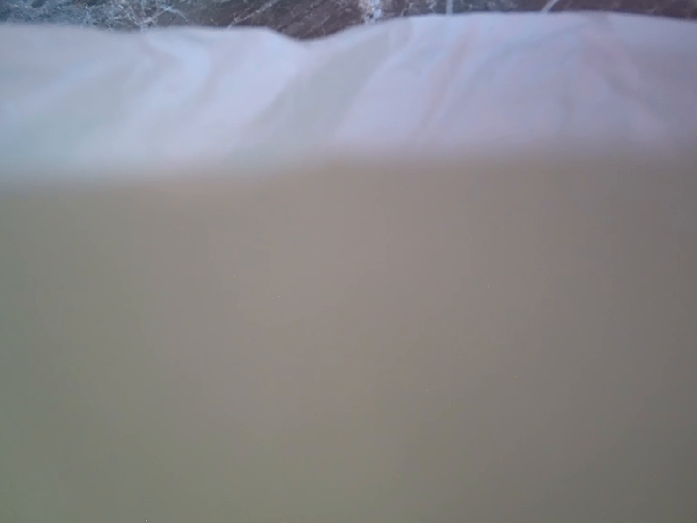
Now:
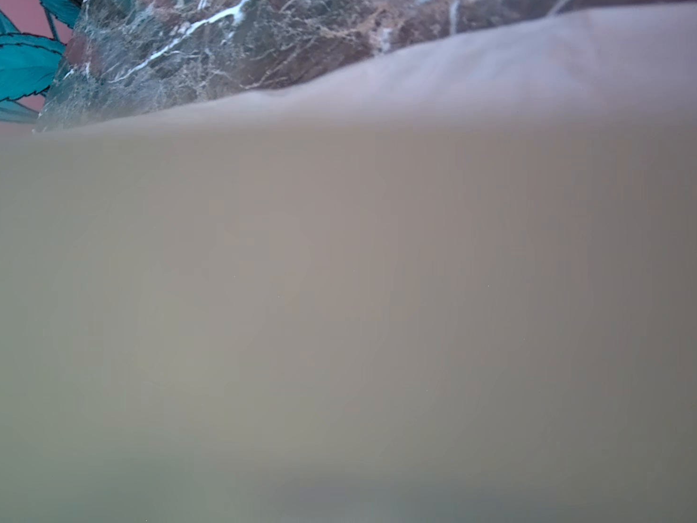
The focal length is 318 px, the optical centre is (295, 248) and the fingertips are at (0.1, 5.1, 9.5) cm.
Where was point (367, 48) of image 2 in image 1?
[357, 12]
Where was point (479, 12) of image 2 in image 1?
out of view
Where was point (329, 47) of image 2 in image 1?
[312, 3]
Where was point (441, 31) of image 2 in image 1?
[437, 7]
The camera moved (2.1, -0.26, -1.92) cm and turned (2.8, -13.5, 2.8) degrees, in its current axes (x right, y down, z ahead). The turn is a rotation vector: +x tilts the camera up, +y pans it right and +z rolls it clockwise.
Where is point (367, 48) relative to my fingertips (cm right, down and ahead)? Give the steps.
Same point in image 1: (357, 12)
Lens distortion: small
Corrected for the turn = (357, 12) rotated by (-2.8, 13.5, -2.8) degrees = (424, 15)
Disparity in x = 424 - 367 = 57 px
Pixels from centre = 424 - 295 = 129 px
Depth = (focal length · move right - pixels from centre · move ahead) / disparity = (318 · 2.1 - 129 · (-1.92)) / 57 = (667.8 - (-247.68)) / 57 = 915.48 / 57 = 16.1 cm
Right of the camera ≈ 3.7 cm
Down from the camera ≈ -9.5 cm
From the fingertips = (right, down, depth) - fingertips = (3.7, -9.5, 16.1) - (0.1, 5.1, 9.5) = (3.6, -14.6, 6.6) cm
Is that point where the fingertips would close? no
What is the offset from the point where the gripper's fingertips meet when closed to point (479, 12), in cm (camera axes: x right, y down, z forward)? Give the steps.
Same point in image 1: out of view, so can't triangulate
Depth ≈ 13.4 cm
Right of the camera ≈ 7.8 cm
Down from the camera ≈ -9.4 cm
From the fingertips = (right, down, depth) - fingertips = (7.8, -9.4, 13.4) - (0.1, 5.1, 9.5) = (7.7, -14.5, 3.9) cm
Is that point where the fingertips would close? no
